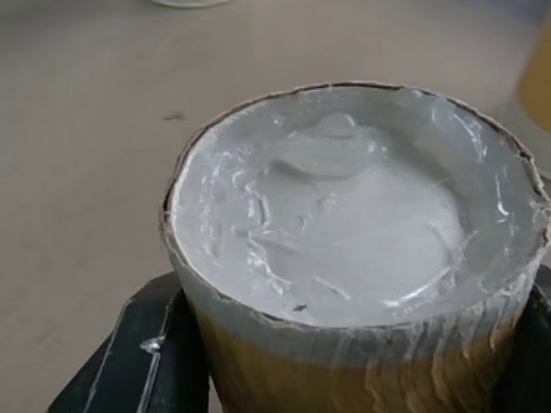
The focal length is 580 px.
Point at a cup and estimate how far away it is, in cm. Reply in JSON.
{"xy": [357, 230], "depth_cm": 8.0}
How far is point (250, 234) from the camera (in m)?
0.081
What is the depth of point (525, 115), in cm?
23.4
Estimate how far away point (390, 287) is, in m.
0.071
